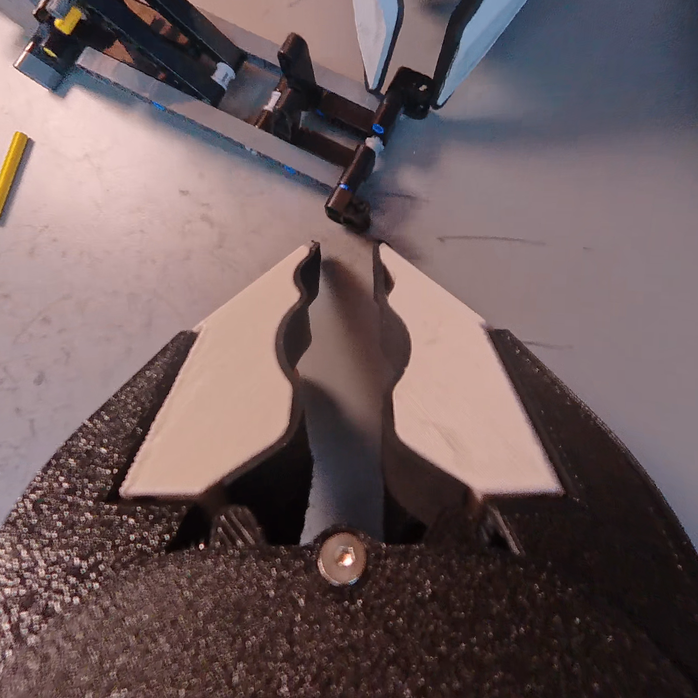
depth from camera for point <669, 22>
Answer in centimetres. Point <669, 22> sits about 14.4 centimeters away.
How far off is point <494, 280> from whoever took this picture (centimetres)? Point <494, 280> sits about 14.6 centimeters away.
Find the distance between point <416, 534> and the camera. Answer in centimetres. Around 14.4 centimeters.
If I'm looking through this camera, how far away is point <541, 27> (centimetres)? It's about 14.9 centimeters away.
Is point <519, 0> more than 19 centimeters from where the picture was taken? No.
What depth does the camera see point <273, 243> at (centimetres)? Roughly 15.7 centimeters from the viewpoint.
